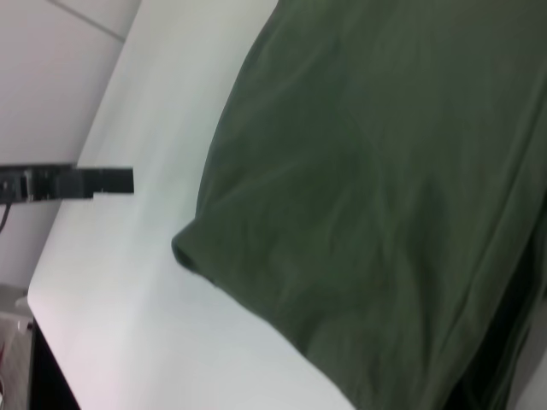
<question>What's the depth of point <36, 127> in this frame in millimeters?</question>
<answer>730 millimetres</answer>
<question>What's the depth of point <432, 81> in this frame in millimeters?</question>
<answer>279 millimetres</answer>
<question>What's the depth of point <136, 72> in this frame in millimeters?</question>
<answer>684 millimetres</answer>
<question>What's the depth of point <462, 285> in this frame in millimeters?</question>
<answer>228 millimetres</answer>
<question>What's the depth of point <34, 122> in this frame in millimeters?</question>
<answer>728 millimetres</answer>
